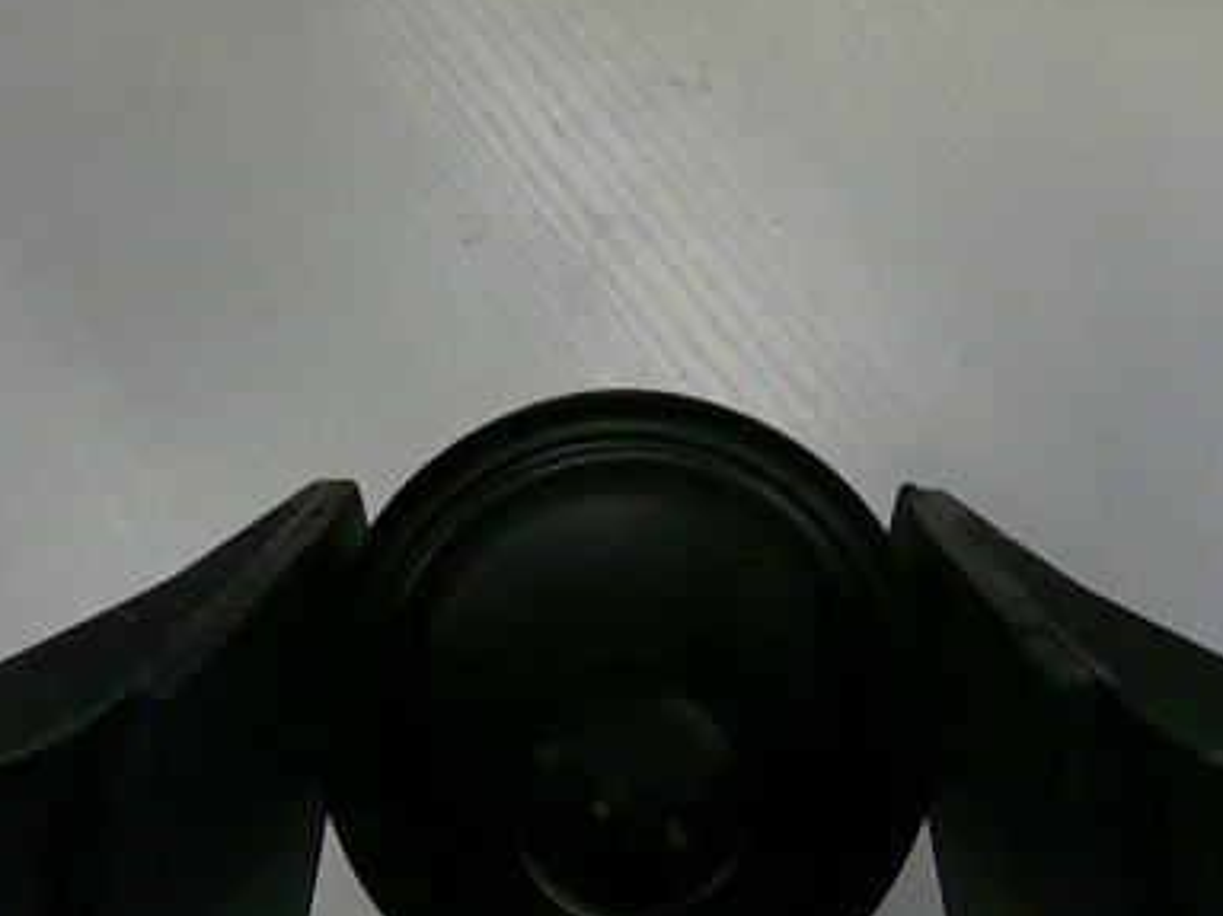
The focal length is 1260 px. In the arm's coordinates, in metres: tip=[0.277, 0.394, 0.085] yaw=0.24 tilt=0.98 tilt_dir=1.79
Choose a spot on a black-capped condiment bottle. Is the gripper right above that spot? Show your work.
Black-capped condiment bottle: pixel (637, 710)
Where the gripper would land: (625, 512)
Error right in the image ~ 0.000 m
Error up in the image ~ -0.016 m
Image right, in the arm's axes = (cos(yaw), sin(yaw)) = (cos(0.24), sin(0.24)) = (0.971, 0.238)
Image up, in the arm's axes = (-sin(yaw), cos(yaw)) = (-0.238, 0.971)
Move = error right * image right + error up * image up = 0.000 * (0.971, 0.238) + (-0.016) * (-0.238, 0.971) = (0.004, -0.016) m
Goal = tip + move = (0.277, 0.394) + (0.004, -0.016) = (0.281, 0.378) m
Length of the move = sqrt(0.004**2 + (-0.016)**2) = 0.016 m
Lined up (within 0.02 m)? 0.016 < 0.02, so yes
